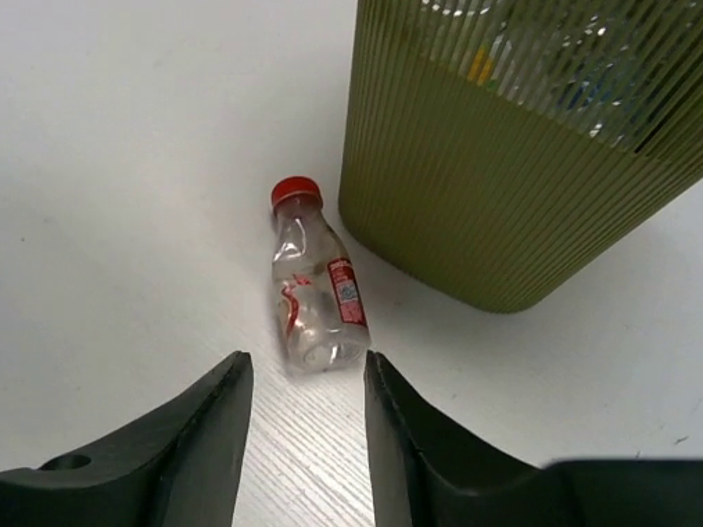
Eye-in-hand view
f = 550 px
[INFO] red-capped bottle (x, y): [316, 290]
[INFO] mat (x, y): mat not visible
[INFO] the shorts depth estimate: not in frame
